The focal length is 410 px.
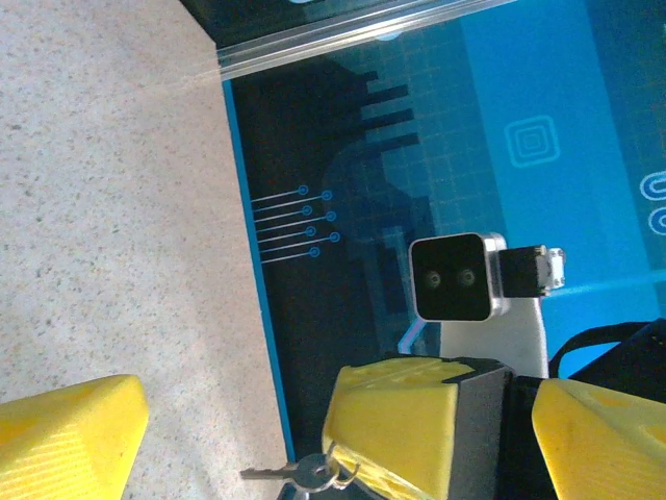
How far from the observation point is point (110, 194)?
1.119 ft

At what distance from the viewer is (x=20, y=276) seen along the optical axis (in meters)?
0.244

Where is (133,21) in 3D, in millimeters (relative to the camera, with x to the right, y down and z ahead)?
(-215, -246, 432)

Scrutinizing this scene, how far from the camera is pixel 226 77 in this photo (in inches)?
28.35

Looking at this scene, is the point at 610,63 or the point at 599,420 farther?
the point at 610,63

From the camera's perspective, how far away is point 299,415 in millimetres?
684

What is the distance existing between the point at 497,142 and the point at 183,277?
0.528 m

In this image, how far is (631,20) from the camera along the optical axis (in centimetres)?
63.5

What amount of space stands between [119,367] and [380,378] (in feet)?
0.830

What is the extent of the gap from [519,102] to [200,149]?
509mm

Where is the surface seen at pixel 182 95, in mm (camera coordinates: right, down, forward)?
(-193, -197, 517)

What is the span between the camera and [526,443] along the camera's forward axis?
157 mm

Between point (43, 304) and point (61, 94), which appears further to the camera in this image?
point (61, 94)

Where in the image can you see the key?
(273, 475)

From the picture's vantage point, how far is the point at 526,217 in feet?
2.119

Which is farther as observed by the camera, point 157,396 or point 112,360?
point 157,396

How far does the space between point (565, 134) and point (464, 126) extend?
157 millimetres

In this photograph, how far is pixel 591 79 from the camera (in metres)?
0.640
